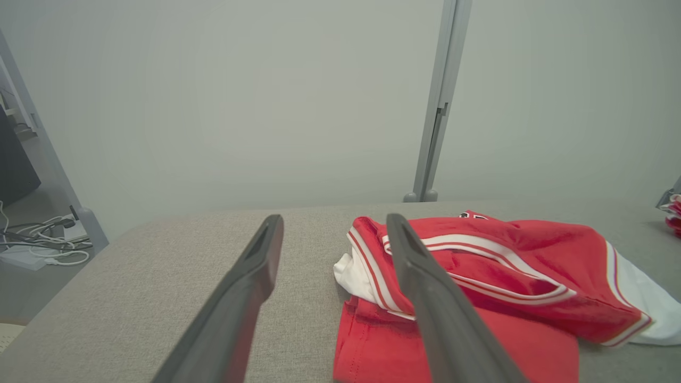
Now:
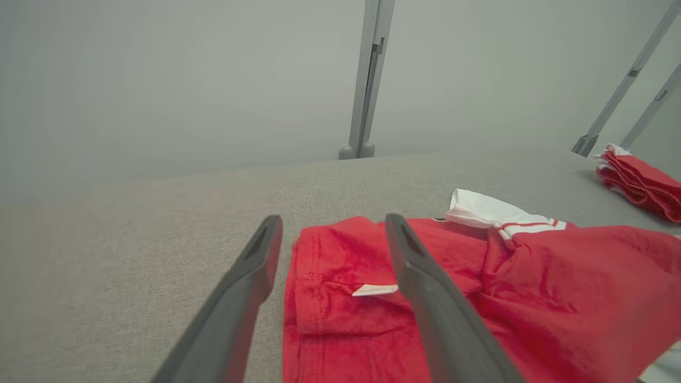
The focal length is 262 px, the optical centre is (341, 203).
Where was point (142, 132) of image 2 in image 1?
[251, 175]
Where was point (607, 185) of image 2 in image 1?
[678, 235]
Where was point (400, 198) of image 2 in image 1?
hidden
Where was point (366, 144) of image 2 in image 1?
[429, 192]
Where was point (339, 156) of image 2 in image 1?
[403, 201]
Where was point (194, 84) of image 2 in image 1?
[293, 140]
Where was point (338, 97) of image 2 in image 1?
[405, 151]
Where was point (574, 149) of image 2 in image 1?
[659, 204]
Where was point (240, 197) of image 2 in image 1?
[331, 224]
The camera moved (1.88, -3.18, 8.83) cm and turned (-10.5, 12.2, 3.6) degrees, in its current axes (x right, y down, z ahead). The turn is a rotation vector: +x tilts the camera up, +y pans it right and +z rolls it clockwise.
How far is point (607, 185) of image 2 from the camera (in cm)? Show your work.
In image 1: (678, 235)
Lens distortion: too large to triangulate
Depth by eye: about 41.8 cm
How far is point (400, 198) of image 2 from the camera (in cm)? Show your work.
In image 1: hidden, so can't triangulate
Depth by eye: about 33.9 cm
